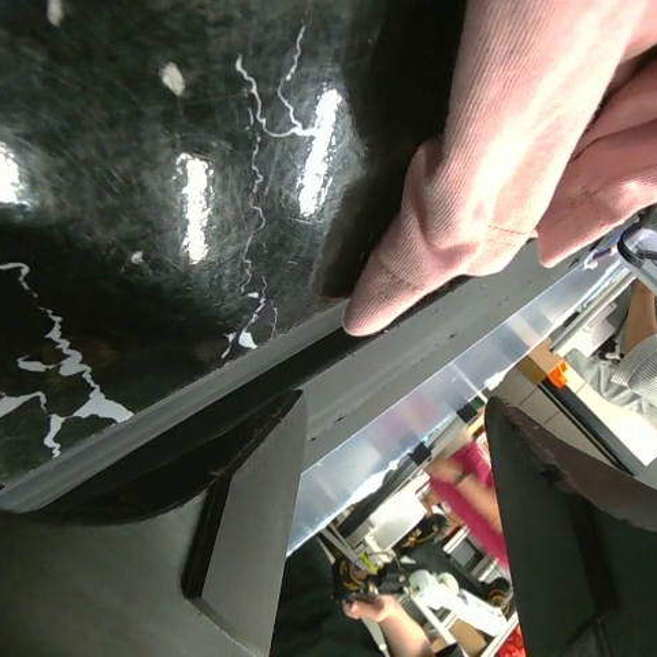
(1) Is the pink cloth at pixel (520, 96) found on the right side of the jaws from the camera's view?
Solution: yes
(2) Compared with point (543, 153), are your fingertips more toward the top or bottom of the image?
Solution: The fingertips are nearer the bottom of the image than point (543, 153).
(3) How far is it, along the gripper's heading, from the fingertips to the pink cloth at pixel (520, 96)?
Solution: About 0.8 cm along the axis.
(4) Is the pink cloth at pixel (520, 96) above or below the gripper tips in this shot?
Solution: The pink cloth at pixel (520, 96) appears above the gripper tips in the shot.
